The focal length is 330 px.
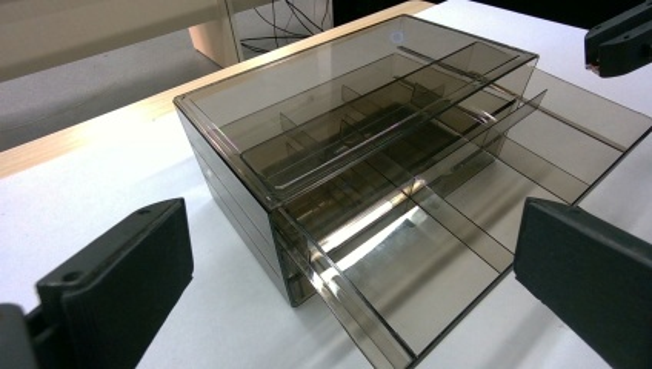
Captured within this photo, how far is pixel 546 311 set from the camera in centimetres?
21.7

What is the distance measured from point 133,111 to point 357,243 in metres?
0.35

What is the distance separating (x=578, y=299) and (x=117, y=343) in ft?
0.31

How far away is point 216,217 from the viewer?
28.4 cm

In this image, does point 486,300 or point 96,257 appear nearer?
point 96,257

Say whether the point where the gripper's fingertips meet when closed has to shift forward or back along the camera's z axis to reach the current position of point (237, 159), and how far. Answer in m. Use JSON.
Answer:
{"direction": "forward", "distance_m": 0.067}

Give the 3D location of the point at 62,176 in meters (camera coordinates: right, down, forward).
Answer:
(-0.262, -0.009, 0.329)

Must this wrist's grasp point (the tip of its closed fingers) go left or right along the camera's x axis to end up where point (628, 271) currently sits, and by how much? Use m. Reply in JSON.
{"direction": "right", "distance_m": 0.046}

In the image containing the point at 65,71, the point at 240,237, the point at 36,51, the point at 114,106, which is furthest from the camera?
the point at 65,71

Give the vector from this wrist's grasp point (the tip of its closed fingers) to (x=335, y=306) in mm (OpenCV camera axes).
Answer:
(-5, 49, 40)

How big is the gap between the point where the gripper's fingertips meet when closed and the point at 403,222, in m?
0.17

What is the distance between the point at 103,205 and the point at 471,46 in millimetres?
345

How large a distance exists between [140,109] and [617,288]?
19.18 inches

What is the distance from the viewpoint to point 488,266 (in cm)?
24.2

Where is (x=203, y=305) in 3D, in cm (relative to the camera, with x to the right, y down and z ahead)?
(-8.4, 8.3, 22.9)

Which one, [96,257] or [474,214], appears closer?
[96,257]

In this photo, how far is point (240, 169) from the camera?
0.17 m

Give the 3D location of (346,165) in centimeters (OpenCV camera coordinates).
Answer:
(1.1, -1.0, 17.5)

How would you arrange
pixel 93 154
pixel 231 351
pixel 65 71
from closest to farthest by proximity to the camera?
pixel 231 351, pixel 93 154, pixel 65 71

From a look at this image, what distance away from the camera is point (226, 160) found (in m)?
0.18

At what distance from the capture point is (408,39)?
12.64 inches

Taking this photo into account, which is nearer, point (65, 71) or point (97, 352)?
point (97, 352)

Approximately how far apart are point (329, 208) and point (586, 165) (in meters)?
0.20

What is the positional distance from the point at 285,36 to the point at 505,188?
84.79 inches

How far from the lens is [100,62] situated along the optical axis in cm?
209.2

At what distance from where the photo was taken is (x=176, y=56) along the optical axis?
212.2cm

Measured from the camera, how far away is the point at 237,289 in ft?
0.78
